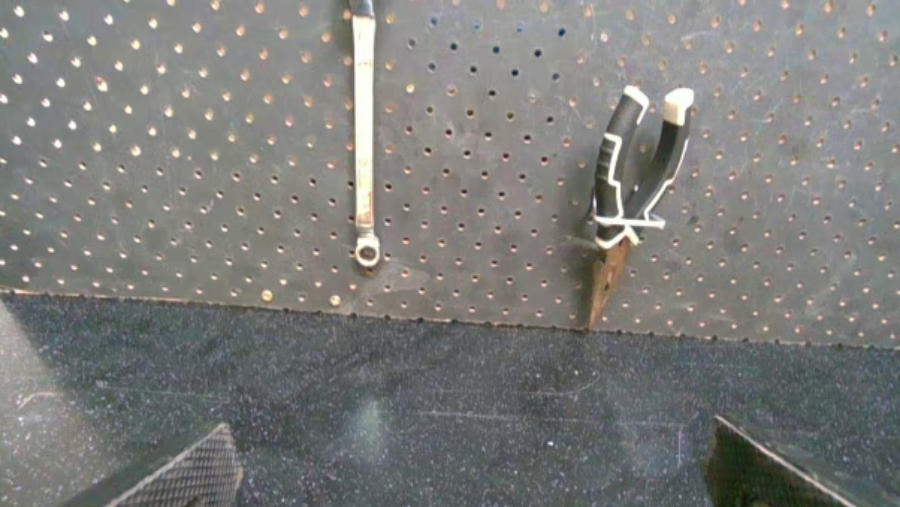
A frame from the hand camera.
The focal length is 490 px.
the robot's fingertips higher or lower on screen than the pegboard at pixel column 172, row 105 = lower
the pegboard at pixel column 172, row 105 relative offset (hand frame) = left: 20.2 centimeters, up: 3.1 centimeters, forward: 24.4 centimeters
